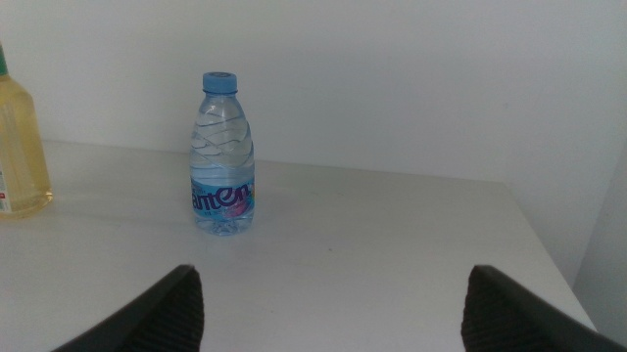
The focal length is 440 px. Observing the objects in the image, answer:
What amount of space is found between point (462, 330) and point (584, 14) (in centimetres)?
57.3

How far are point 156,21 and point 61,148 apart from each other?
243 millimetres

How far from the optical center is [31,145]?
0.478 m

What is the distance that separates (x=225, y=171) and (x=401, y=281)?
0.672ft

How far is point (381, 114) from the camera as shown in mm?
631

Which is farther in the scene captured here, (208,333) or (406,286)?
(406,286)

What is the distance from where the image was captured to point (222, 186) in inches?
17.88

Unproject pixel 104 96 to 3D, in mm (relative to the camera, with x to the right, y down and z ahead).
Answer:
(-313, -118, 665)

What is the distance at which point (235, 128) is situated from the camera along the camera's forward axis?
44.5 centimetres

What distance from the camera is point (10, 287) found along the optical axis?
383mm

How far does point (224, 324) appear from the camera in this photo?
1.180ft

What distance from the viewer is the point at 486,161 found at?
2.116 ft

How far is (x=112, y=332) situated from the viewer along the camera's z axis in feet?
0.266

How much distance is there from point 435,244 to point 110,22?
0.522 meters

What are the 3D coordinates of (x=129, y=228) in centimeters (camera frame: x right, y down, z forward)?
(-20.0, 5.8, 48.3)

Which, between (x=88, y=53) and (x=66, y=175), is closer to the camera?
(x=66, y=175)

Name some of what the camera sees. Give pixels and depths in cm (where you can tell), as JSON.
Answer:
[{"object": "water bottle", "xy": [220, 155]}, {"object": "yellow bottle", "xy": [20, 147], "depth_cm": 46.4}]

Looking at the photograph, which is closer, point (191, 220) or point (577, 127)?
point (191, 220)
